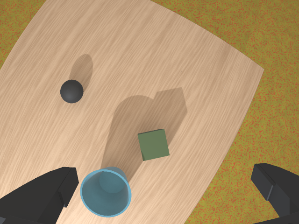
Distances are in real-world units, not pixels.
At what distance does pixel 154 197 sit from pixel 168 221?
0.058m

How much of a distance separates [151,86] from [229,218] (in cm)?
125.8

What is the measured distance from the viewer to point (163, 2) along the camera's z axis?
1.258 metres

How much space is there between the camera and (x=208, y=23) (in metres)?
1.261

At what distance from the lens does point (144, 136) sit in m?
0.307

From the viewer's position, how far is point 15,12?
3.948 ft

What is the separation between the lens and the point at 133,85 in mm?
363

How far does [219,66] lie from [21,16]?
1559 millimetres

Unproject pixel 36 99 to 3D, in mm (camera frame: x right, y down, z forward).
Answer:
(-225, -25, 352)

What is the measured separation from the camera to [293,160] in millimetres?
1221

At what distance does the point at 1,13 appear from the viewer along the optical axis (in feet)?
3.929

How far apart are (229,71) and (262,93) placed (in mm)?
1077

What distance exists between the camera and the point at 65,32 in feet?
1.196

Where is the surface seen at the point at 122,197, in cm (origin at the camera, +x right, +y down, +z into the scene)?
(-4.4, 14.4, 30.8)

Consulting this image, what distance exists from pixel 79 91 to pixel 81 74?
0.051m

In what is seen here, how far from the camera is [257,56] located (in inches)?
49.72

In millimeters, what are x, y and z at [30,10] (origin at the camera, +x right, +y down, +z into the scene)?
(-928, -797, 1210)

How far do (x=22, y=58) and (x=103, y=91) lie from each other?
0.205 metres
